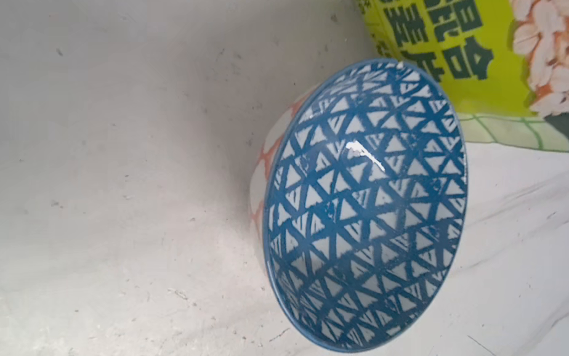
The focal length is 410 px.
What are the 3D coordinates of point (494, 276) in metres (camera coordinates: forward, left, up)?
(0.359, -0.172, -0.075)

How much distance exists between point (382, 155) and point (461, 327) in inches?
7.50

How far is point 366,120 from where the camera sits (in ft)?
0.688

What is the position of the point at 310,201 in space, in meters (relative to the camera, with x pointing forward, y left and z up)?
(0.213, -0.013, -0.011)

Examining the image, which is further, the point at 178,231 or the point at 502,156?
the point at 502,156

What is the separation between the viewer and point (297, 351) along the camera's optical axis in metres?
0.242

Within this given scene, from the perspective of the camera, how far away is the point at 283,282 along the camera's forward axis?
18.3 centimetres

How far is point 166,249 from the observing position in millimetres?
185

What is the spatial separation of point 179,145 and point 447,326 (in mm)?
253

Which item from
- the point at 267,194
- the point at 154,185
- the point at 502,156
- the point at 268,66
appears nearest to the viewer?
the point at 267,194

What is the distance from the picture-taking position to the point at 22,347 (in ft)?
0.514

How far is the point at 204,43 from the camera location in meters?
0.179

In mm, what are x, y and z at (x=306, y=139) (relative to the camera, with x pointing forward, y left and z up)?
(203, -11, 18)

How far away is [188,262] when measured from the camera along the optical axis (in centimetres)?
19.2

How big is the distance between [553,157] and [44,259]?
411 mm

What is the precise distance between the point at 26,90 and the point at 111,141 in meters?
0.035

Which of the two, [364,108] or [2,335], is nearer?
[2,335]

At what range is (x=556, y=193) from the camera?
1.320 feet

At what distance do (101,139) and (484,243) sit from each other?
0.981 feet

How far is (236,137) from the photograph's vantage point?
196 mm

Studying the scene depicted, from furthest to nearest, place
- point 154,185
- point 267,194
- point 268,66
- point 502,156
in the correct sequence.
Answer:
point 502,156 > point 268,66 > point 154,185 > point 267,194

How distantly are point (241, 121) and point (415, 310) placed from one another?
11.9cm

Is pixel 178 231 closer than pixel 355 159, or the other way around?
pixel 178 231
